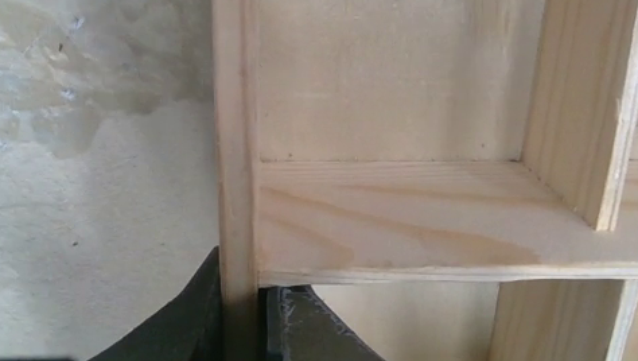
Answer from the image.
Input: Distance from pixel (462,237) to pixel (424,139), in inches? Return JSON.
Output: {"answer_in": 1.9}
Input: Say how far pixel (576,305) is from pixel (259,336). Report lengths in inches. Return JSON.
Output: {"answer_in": 3.9}
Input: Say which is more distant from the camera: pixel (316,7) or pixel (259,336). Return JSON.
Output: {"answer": "pixel (316,7)"}
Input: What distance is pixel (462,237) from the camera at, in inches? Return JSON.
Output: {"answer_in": 5.1}
